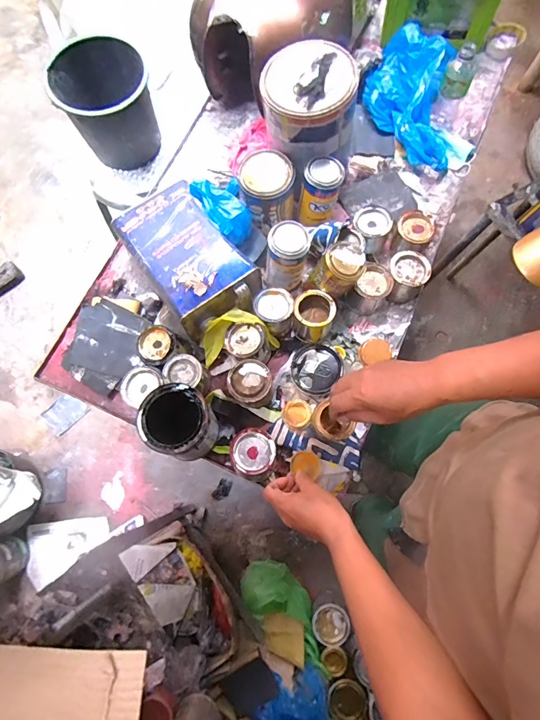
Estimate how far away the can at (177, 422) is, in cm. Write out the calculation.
Endpoints: (136, 423), (218, 423)
Actual span ≈ 13.4 cm
Span in pixels = 218 − 136 = 82 px
Focal length ≈ 380 px
Distance from the camera = focal length × actual span / span in pixels = 380 × 13.4 / 82 = 62.1 cm
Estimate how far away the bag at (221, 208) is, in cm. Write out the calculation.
Endpoints: (192, 180), (241, 245)
Actual span ≈ 15.0 cm
Span in pixels = √((241 − 192)² + (245 − 180)²) = 81 px
Distance from the camera = focal length × actual span / span in pixels = 380 × 15.0 / 81 = 70.4 cm
